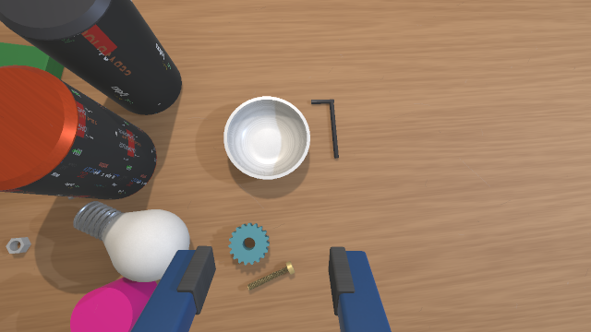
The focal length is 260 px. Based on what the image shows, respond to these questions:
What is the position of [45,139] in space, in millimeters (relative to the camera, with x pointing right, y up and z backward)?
(-137, 14, -142)

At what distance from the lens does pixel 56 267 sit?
229mm

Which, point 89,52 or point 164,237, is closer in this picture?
point 89,52

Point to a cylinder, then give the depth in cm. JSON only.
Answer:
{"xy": [112, 306], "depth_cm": 18.7}

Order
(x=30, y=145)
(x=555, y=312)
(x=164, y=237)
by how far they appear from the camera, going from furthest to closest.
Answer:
(x=555, y=312), (x=164, y=237), (x=30, y=145)

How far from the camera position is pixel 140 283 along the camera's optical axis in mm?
215

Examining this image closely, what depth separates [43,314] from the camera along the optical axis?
0.222 m

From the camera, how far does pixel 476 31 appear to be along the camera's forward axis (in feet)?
1.011

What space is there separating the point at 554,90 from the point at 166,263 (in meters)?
0.445

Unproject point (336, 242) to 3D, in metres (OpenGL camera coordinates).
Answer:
(0.040, -0.074, -0.252)

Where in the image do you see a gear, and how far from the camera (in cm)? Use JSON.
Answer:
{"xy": [248, 252], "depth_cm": 22.9}

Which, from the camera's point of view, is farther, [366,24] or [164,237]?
[366,24]

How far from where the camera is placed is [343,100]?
27.9 cm

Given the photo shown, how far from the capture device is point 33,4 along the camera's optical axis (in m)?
0.142

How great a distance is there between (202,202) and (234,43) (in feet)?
0.567

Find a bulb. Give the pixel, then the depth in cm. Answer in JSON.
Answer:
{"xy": [135, 238], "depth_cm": 18.6}

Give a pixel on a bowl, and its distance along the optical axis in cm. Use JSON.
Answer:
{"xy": [267, 137], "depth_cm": 26.1}

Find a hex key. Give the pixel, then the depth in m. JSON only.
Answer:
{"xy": [331, 121], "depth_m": 0.270}

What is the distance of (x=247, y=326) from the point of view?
0.233 m

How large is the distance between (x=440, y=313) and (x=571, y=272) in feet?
0.486

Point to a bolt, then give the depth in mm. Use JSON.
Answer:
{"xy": [271, 276], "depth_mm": 235}

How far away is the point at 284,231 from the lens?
9.84 inches

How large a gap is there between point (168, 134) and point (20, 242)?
6.01 inches
